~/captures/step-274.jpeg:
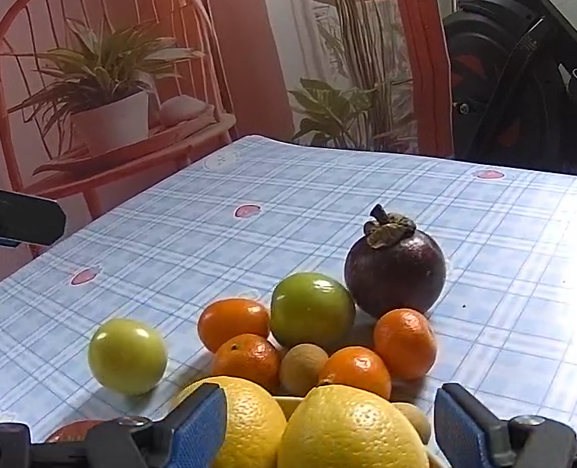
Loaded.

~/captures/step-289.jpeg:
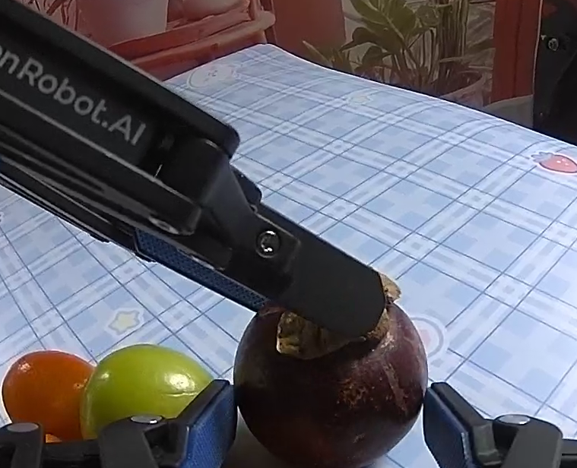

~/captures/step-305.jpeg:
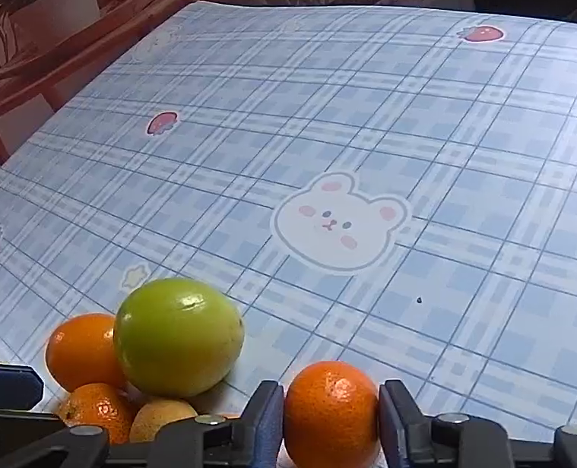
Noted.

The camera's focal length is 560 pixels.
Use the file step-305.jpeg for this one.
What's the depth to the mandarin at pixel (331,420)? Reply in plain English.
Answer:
The mandarin at pixel (331,420) sits 134 millimeters from the camera.
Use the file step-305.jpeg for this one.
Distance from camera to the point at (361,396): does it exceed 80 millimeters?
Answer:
Yes.
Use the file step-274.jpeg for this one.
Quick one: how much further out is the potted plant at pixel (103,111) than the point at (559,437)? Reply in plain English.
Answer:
Subtracting the depth of the point at (559,437) from that of the potted plant at pixel (103,111) gives 879 millimeters.
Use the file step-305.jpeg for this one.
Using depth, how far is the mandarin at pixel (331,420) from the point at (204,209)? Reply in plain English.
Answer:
The actual distance between the mandarin at pixel (331,420) and the point at (204,209) is close to 192 millimeters.
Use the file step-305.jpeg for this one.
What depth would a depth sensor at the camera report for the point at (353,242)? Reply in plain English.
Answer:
The camera sees the point at (353,242) at a depth of 249 millimeters.
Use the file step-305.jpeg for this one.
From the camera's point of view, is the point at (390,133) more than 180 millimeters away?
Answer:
Yes.
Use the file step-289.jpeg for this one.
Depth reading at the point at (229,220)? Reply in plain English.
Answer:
The distance between the camera and the point at (229,220) comes out to 113 millimeters.
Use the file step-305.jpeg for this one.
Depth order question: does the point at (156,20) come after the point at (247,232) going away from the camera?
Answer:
Yes.
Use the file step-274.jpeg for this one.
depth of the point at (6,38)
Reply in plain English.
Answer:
Relative to the camera, the point at (6,38) sits at a depth of 845 millimeters.
